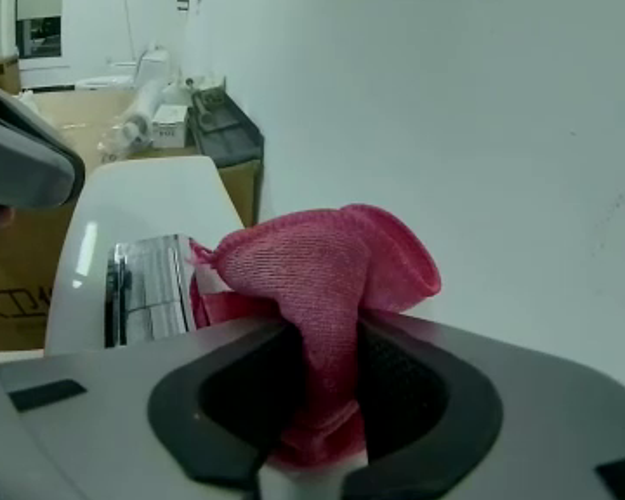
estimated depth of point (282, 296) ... 4.0 inches
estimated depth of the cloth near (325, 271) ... 4.0 inches
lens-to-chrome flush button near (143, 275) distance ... 5.3 inches
